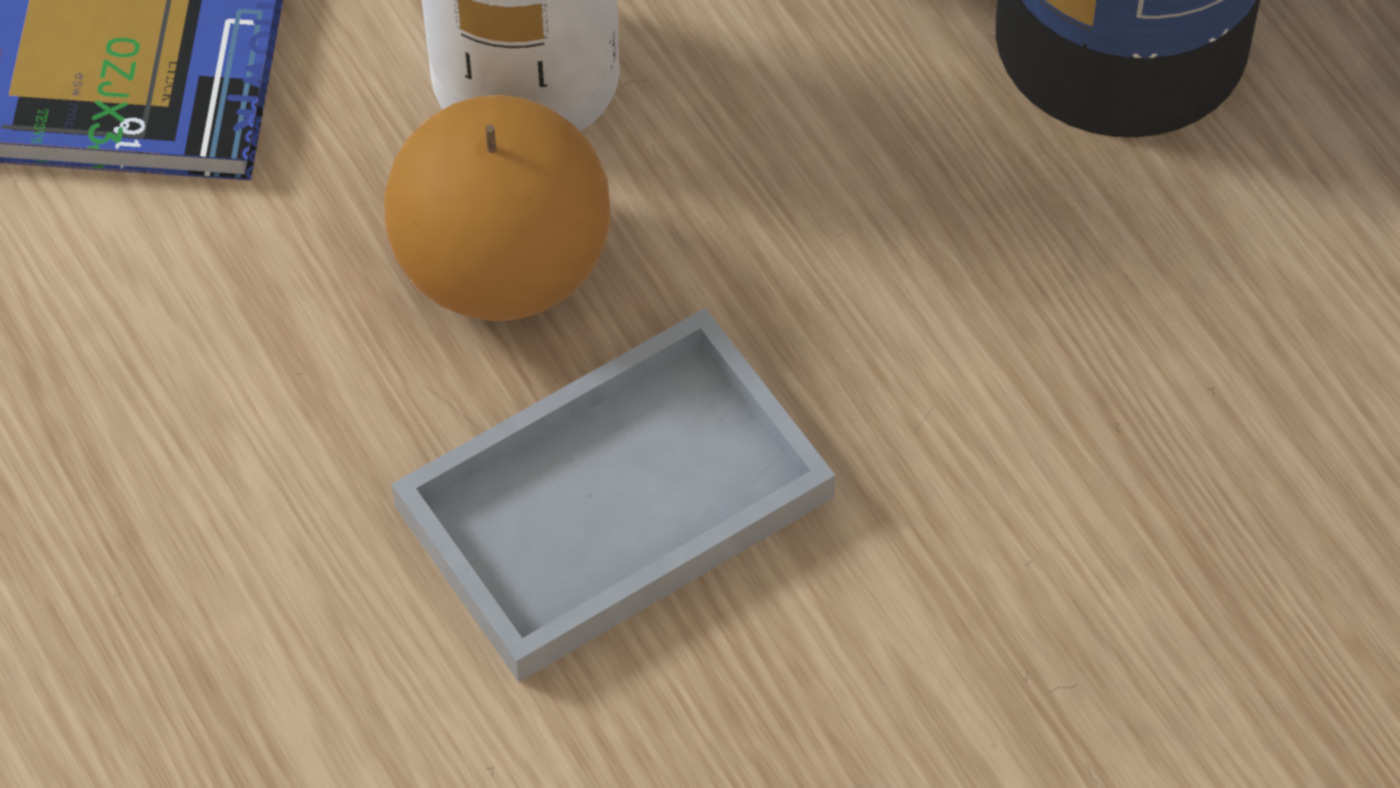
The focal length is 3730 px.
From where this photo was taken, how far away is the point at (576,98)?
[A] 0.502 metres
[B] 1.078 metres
[B]
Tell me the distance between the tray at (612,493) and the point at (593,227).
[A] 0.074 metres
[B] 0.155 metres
[A]
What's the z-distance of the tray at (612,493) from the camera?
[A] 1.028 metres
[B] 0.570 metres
[A]
